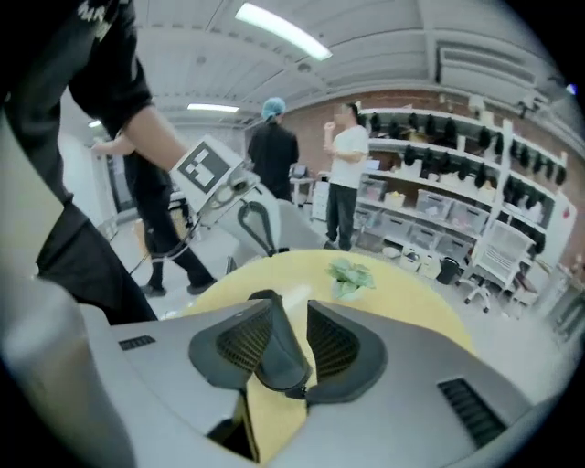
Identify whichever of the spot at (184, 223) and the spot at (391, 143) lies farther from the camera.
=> spot at (184, 223)
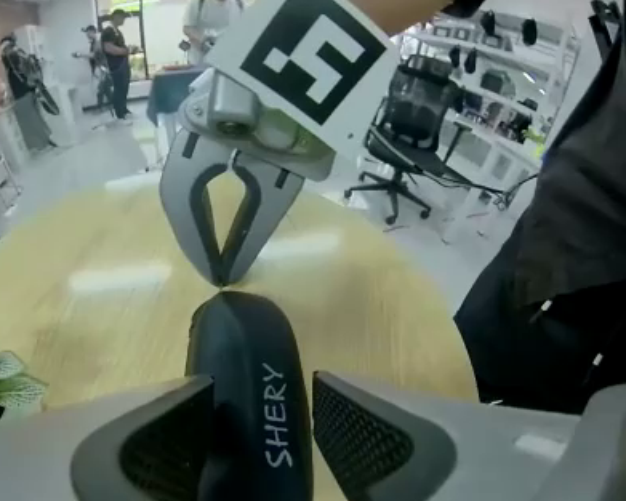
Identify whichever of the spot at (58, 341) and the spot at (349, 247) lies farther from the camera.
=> spot at (349, 247)
